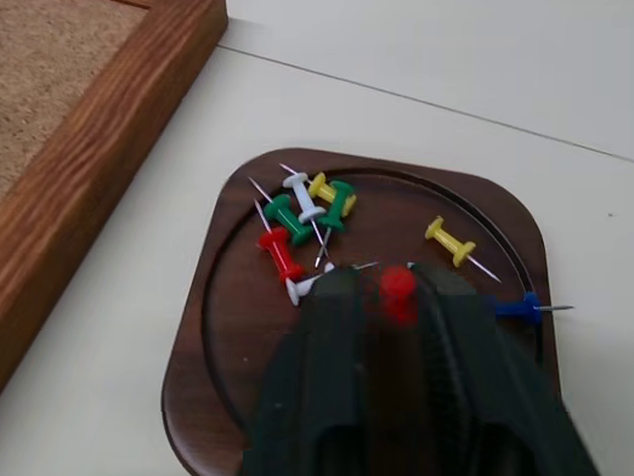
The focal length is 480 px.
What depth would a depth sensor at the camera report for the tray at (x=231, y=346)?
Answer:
11.1 centimeters
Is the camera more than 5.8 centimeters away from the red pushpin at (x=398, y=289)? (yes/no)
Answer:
Yes
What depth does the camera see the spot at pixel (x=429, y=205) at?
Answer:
13.6 centimeters
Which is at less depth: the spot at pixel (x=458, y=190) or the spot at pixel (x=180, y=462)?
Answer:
The spot at pixel (x=180, y=462)
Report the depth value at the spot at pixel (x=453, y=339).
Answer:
6.8 centimeters
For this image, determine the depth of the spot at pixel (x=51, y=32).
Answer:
15.6 centimeters
